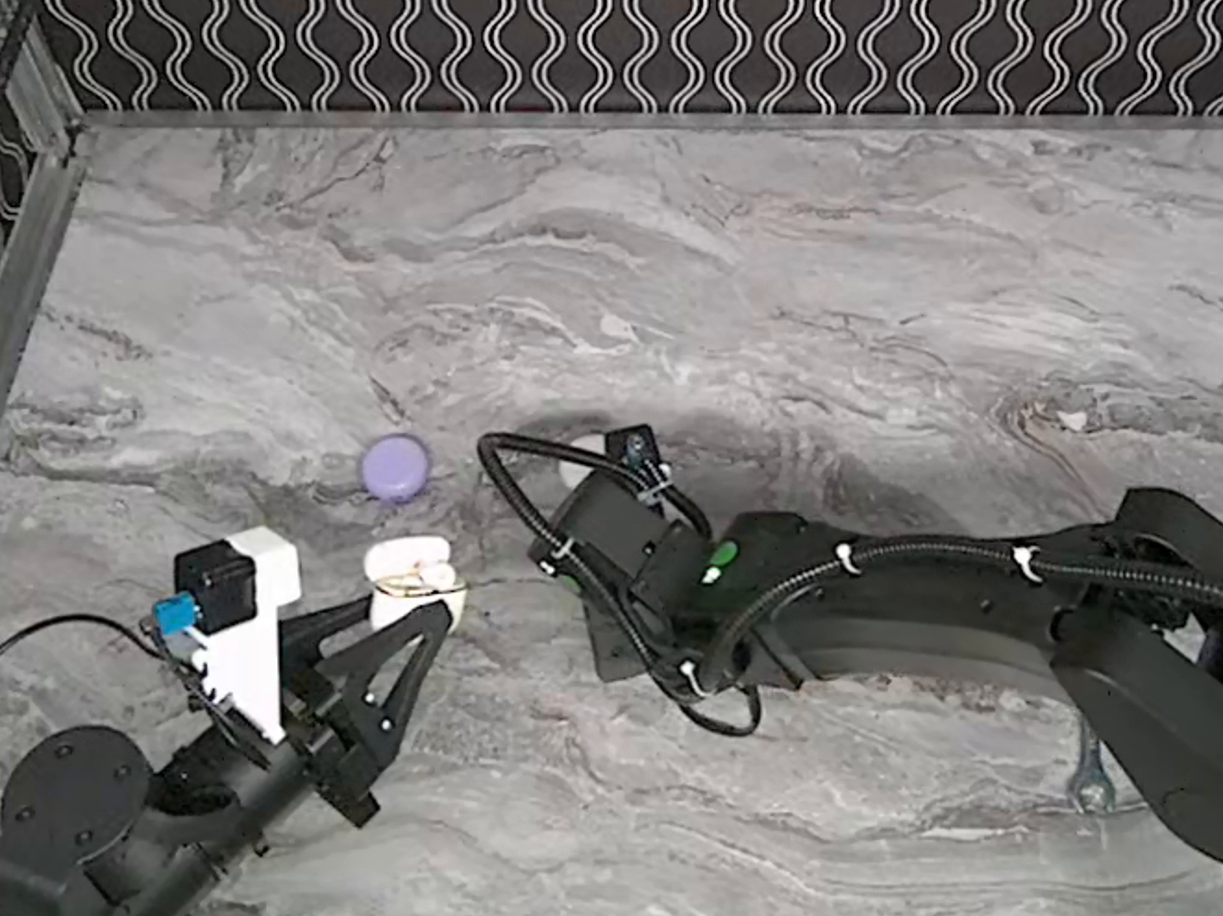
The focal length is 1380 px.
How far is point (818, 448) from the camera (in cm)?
102.2
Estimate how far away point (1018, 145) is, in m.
1.217
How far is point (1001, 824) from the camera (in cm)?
85.6
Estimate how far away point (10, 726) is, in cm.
89.3
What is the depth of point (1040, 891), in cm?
83.4
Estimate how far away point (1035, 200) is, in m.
1.173
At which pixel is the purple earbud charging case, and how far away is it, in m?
(396, 469), 1.004 m
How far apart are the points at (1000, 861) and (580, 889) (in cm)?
25.7
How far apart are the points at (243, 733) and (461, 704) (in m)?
0.283
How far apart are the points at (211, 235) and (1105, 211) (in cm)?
75.2
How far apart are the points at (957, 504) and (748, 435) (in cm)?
15.9
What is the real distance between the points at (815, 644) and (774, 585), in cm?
3.9
